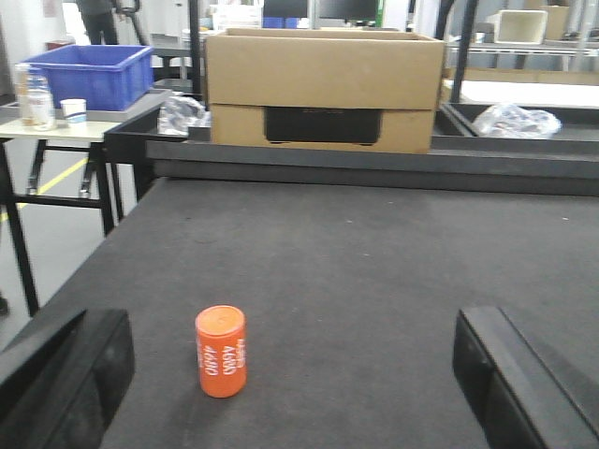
In real life, the cardboard box near (348, 91) is about 45 centimeters long.
In real life, the bottle near (38, 91) is about 19 centimeters long.
In real life, the orange-capped container is about 9 centimeters long.
Measured across, the orange-capped container comes to 5 centimeters.
Judging by eye, the orange-capped container is 45 centimeters from the camera.
The distance from the camera to the blue bin near (109, 75) comes out to 152 centimeters.
